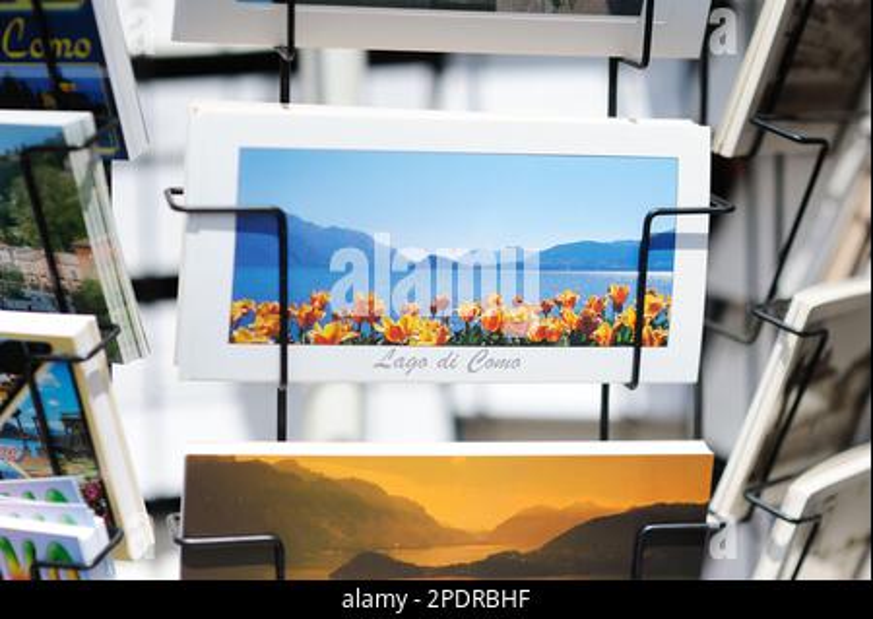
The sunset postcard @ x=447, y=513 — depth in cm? Somewhere near 69.7cm.
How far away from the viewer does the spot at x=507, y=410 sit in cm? Its depth is about 93.9cm.
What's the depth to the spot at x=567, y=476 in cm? Roughly 69.8cm from the viewpoint.
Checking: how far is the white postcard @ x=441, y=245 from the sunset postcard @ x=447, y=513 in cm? Just about 10.9cm.
